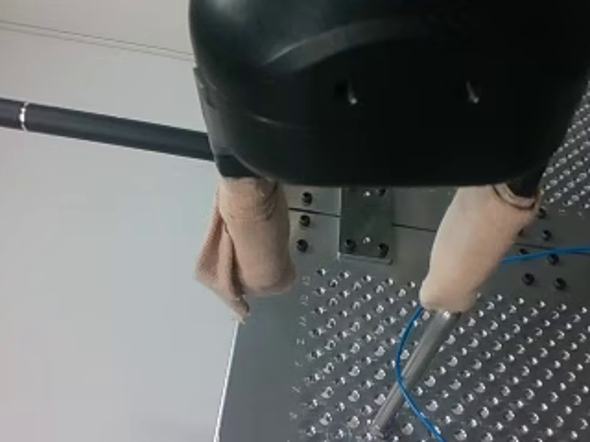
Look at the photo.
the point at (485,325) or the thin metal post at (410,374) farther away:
The point at (485,325).
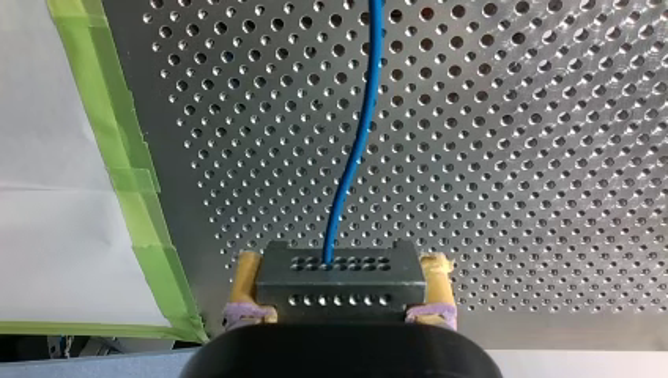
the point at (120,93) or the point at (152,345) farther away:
The point at (152,345).
